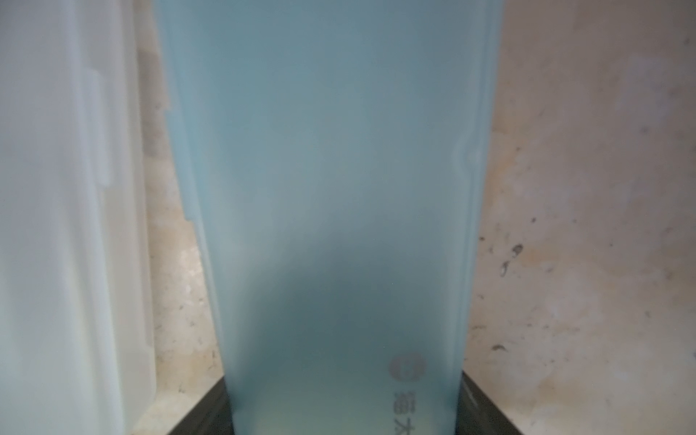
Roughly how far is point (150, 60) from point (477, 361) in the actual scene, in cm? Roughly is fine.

14

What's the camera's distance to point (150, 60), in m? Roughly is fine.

0.07

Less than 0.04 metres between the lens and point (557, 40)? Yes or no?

No.

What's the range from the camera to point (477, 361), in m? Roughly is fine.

0.09

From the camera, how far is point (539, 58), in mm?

69

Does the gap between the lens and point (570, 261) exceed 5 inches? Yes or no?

No.

